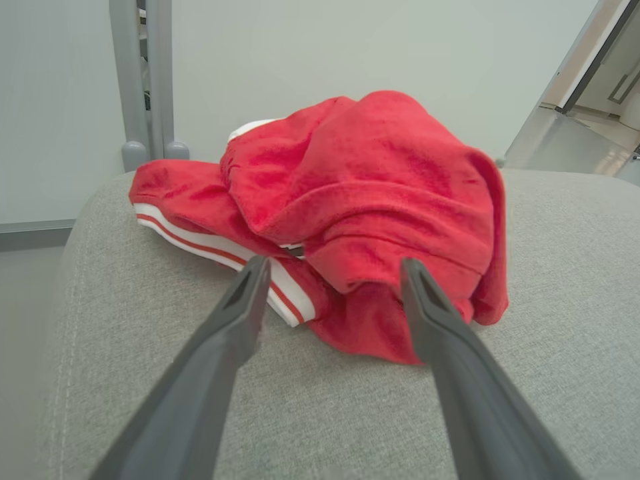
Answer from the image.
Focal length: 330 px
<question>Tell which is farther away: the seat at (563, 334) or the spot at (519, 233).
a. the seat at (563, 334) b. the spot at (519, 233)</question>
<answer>b. the spot at (519, 233)</answer>
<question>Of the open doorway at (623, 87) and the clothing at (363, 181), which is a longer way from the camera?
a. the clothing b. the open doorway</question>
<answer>b. the open doorway</answer>
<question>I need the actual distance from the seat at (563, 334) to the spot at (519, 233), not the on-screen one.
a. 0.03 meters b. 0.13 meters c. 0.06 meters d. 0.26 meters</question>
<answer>b. 0.13 meters</answer>
